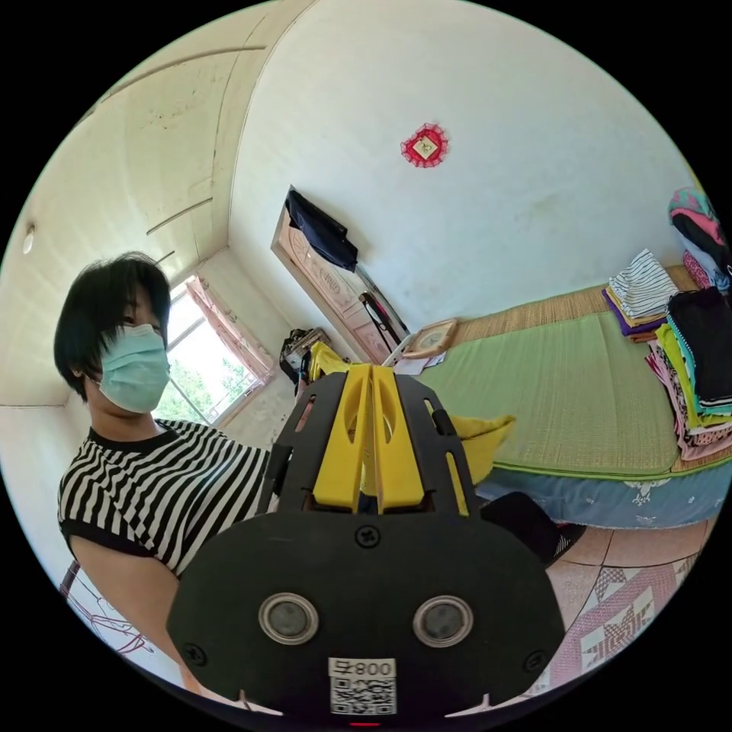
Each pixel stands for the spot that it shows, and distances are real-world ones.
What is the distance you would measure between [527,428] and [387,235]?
151.4cm

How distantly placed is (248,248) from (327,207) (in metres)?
1.958

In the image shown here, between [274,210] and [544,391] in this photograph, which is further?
[274,210]

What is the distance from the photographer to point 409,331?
2012mm

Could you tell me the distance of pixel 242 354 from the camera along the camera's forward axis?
3.079 m

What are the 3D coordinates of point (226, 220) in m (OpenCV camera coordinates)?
(-2.158, -2.254, 2.309)

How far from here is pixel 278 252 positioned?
2398mm

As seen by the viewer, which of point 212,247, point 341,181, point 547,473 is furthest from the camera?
point 212,247

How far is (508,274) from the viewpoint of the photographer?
108.9cm

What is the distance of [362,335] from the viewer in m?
2.655

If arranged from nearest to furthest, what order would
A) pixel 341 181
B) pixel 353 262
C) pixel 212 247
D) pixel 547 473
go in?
pixel 547 473
pixel 341 181
pixel 353 262
pixel 212 247

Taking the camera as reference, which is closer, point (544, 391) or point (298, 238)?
point (544, 391)

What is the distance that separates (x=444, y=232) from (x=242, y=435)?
12.394 feet

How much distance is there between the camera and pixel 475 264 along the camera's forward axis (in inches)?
46.84

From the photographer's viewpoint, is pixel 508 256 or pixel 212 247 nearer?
pixel 508 256

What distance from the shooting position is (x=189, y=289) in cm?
261.4

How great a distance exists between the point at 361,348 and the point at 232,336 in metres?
2.149

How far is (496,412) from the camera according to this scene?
2.452 ft

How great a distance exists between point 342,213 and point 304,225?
1.207 ft

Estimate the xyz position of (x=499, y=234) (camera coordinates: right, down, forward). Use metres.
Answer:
(0.760, -0.791, 0.957)

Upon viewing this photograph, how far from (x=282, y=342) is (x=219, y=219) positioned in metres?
2.267

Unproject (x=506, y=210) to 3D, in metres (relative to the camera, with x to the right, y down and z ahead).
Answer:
(0.761, -0.878, 0.830)

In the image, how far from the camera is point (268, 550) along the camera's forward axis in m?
0.039
